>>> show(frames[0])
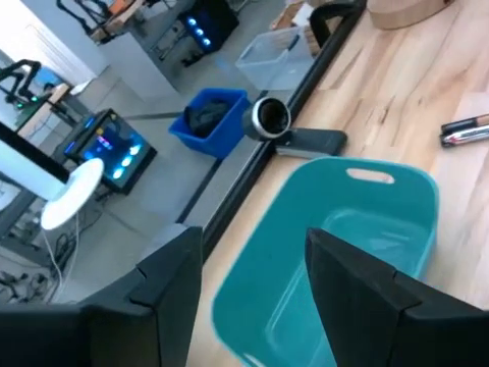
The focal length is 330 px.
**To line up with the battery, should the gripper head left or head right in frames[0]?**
right

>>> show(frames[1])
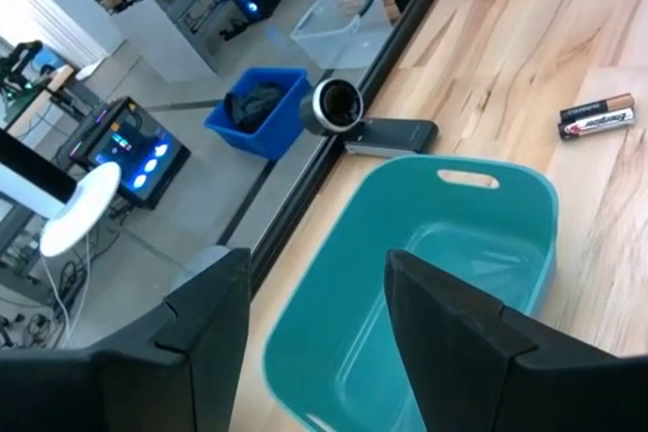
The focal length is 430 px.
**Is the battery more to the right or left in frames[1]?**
right

